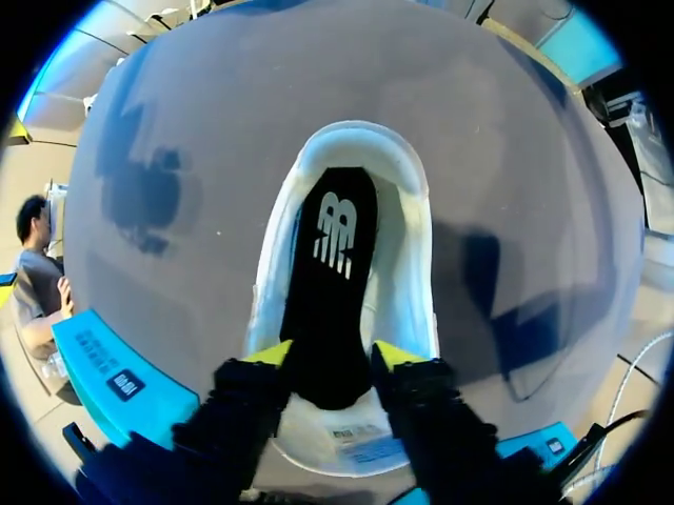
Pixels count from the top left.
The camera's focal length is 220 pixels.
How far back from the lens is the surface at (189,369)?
9.1 inches

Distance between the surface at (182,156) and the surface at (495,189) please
13.4 inches

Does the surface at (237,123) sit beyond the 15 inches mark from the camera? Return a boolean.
False

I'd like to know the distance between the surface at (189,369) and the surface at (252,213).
9.3 inches

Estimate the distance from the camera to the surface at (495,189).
6.7 inches

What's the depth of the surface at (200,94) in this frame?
7.2 inches

